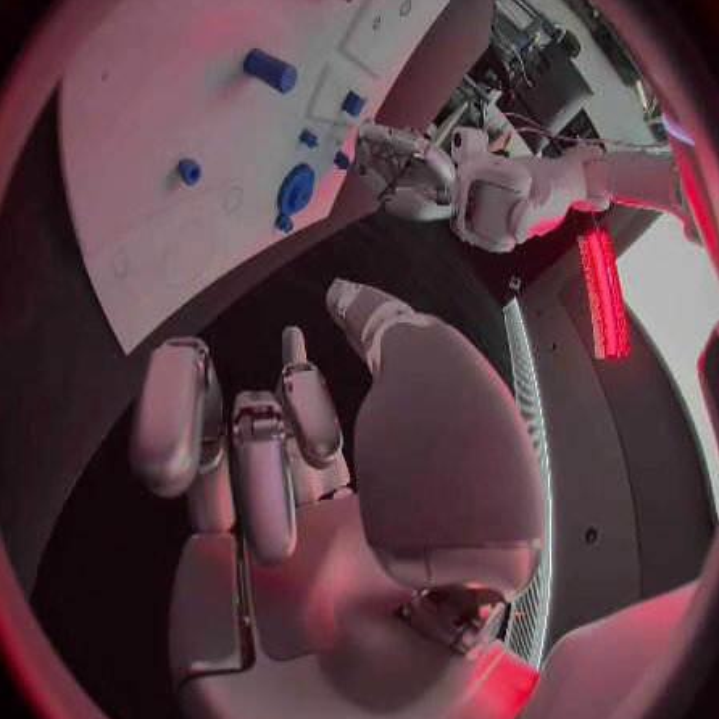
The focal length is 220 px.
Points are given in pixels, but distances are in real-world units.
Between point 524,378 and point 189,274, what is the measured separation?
223.6cm

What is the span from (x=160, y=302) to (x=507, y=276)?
9.520 ft

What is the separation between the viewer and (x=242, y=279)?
32.4 cm

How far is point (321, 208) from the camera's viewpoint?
0.385 meters

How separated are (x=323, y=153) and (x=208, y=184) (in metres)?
0.181

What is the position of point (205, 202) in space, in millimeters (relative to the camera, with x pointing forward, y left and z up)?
(149, 138, 116)

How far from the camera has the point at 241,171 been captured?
0.163m

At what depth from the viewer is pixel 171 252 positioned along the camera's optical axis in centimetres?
14.4

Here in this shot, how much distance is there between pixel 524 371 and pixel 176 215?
2290 mm

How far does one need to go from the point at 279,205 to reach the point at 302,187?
0.036 meters

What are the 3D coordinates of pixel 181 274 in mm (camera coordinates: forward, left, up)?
(172, 182, 72)

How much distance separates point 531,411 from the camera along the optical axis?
56.36 inches

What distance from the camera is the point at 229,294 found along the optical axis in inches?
12.31

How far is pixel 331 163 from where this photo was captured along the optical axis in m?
0.292

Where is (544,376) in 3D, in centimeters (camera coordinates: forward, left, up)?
(145.8, -156.7, -9.8)

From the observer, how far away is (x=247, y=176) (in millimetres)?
175

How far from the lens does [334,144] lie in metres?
0.259

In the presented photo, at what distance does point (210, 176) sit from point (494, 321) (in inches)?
94.66
